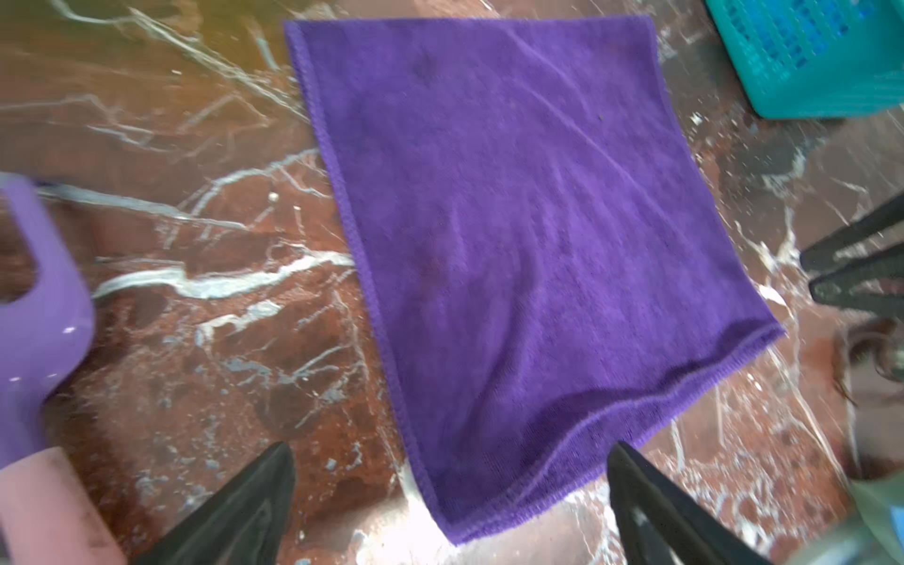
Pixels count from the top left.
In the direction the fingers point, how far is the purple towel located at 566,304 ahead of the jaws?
The purple towel located at 566,304: 11.4 centimetres.
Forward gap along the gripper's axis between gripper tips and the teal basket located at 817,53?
Looks like 25.0 centimetres.
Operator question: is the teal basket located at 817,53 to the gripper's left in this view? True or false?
false
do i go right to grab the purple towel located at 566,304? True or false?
true
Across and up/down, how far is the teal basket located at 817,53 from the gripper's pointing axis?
The gripper should go 30.9 centimetres right and 12.7 centimetres up.
